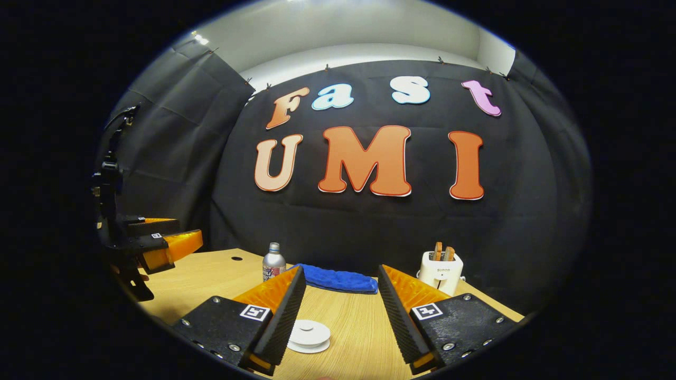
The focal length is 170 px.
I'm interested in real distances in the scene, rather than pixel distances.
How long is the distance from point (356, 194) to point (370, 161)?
0.498ft

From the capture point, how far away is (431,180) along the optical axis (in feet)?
1.752

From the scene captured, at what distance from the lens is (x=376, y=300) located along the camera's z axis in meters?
0.418

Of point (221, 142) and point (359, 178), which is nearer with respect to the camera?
point (359, 178)

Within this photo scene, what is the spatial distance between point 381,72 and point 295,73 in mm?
757

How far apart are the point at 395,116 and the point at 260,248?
94.0 cm

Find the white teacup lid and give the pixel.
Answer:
(309,335)

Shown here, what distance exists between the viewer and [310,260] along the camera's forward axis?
0.680 metres

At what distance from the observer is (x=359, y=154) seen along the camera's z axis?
0.644 m

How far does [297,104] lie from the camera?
0.848 metres

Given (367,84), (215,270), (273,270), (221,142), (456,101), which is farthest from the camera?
(221,142)

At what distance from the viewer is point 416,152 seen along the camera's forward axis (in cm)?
55.9

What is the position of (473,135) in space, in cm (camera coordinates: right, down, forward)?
(52.5, -26.1, 46.3)

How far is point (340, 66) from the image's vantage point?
81.4cm

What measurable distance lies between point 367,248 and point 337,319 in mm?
343

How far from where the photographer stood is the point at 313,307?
0.358 meters

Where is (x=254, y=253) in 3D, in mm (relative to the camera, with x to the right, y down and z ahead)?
(-456, 360, 768)

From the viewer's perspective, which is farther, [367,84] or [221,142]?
[221,142]
